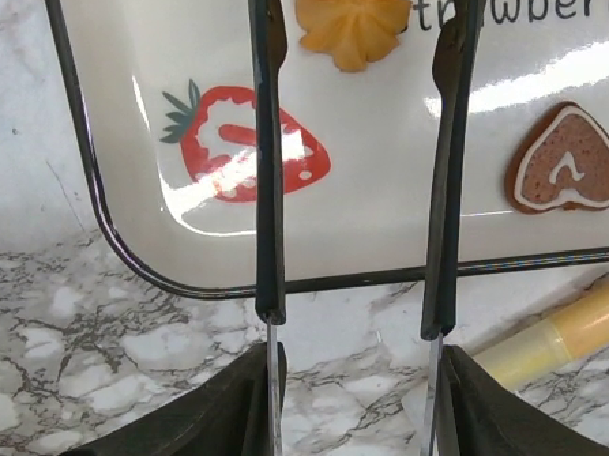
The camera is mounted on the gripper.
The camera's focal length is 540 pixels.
(1) Trimming the image upward from its lower edge, which of the flower cookie at (352,12) or the brown heart cookie at (566,166) is the first to be trimmed off?
Solution: the brown heart cookie
(2) To keep the flower cookie at (352,12) from colliding with the brown heart cookie at (566,166), which sideways direction in the image should it not be moved, right or left?
Solution: right
(3) Of the two upright gridlines in a rule-of-thirds overlay, which one, left or right, is more distant from the brown heart cookie at (566,166)?
Solution: left
(4) Ranking the objects by how close they appear to the image's bottom edge, closest first, does the flower cookie at (352,12) rank above the brown heart cookie at (566,166)?
Solution: no
(5) If you pull the tray at (149,26) toward the centre of the photo, on which side of it are you, left or right?
Solution: right
